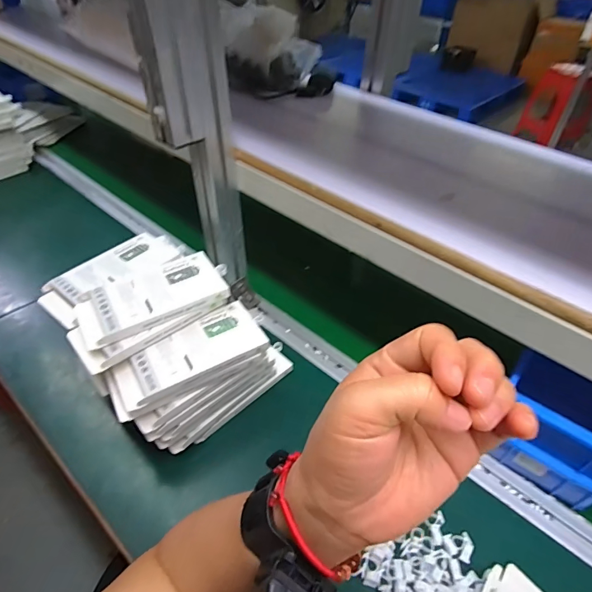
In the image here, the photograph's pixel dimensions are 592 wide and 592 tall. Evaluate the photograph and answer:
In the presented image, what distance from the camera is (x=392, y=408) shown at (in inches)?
6.61

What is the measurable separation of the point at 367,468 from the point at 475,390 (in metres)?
0.058

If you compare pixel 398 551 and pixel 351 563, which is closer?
pixel 351 563

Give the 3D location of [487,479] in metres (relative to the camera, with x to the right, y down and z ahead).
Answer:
(0.217, 0.209, 0.437)

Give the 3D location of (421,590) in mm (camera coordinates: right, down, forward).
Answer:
(114, 267, 346)

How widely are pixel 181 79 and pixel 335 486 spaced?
407 millimetres

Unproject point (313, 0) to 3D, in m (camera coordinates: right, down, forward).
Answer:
(0.071, -1.113, 1.600)

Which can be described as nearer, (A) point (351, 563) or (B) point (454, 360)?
(B) point (454, 360)

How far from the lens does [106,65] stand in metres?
0.830

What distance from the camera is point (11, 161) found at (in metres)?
0.862

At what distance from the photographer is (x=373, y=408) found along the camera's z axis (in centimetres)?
16.9

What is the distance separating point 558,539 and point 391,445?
36.4cm

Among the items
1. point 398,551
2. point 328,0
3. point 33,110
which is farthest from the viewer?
point 328,0

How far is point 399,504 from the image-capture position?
18.6 cm

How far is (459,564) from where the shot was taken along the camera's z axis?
14.23 inches

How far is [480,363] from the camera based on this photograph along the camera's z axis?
0.178m

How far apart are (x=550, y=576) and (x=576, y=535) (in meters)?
0.060

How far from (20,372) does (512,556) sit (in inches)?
24.09

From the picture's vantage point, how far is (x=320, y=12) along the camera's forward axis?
5.359 feet

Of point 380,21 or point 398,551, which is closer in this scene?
point 398,551

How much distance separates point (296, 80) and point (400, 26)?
175mm

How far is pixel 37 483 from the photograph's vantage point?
1.018 metres

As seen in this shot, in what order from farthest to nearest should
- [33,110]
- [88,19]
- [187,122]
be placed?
[33,110], [88,19], [187,122]
